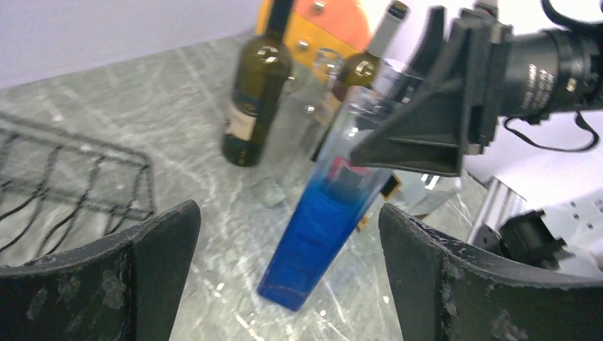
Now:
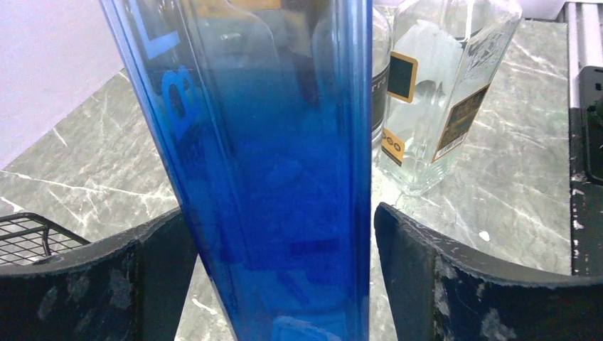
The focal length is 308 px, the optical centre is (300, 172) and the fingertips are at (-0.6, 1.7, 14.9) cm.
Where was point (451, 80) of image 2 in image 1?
[414, 202]
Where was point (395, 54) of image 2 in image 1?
[393, 174]
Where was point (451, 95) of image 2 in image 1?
[411, 208]
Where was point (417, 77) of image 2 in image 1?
[397, 190]
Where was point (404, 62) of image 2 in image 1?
[394, 179]
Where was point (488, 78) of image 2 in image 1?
[430, 211]
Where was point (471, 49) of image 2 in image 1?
[429, 195]
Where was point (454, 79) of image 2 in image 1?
[415, 202]
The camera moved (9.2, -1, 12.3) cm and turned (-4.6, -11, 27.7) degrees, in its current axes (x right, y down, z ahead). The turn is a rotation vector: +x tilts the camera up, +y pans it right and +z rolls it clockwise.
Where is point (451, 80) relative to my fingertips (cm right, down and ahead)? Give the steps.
Match in image 1: (414, 202)
Lens distortion: small
Without the rotation = (414, 202) rotated by (4.6, 11, -27.7) degrees = (480, 103)
Disparity in x = 480 - 451 = 29 px
Pixels from centre = 480 - 300 = 180 px
Depth = (focal length * move right - pixels from centre * move ahead) / disparity = (308 * 9.2 - 180 * 12.3) / 29 = (2833.6 - 2214) / 29 = 619.6 / 29 = 21.4 cm
Right of the camera ≈ 10.6 cm
Down from the camera ≈ -6.5 cm
From the fingertips = (right, down, depth) - fingertips = (10.6, -6.5, 21.4) - (-0.6, 1.7, 14.9) = (11.2, -8.2, 6.5) cm
Would closing now pinch that exact spot? no
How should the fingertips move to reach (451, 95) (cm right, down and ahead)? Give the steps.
Match in image 1: (411, 208)
Lens distortion: small
Without the rotation = (411, 208) rotated by (4.6, 11, -27.7) degrees = (480, 110)
Disparity in x = 480 - 451 = 29 px
Pixels from centre = 480 - 300 = 180 px
Depth = (focal length * move right - pixels from centre * move ahead) / disparity = (308 * 9.2 - 180 * 12.3) / 29 = (2833.6 - 2214) / 29 = 619.6 / 29 = 21.4 cm
Right of the camera = (x - centre x) * depth / focal length = (451 - 300) * 21.4 / 308 = 10.5 cm
Down from the camera = (y - centre y) * depth / focal length = (95 - 172) * 21.4 / 308 = -5.3 cm
From the fingertips = (right, down, depth) - fingertips = (10.5, -5.3, 21.4) - (-0.6, 1.7, 14.9) = (11.1, -7.0, 6.5) cm
Would closing now pinch that exact spot? no
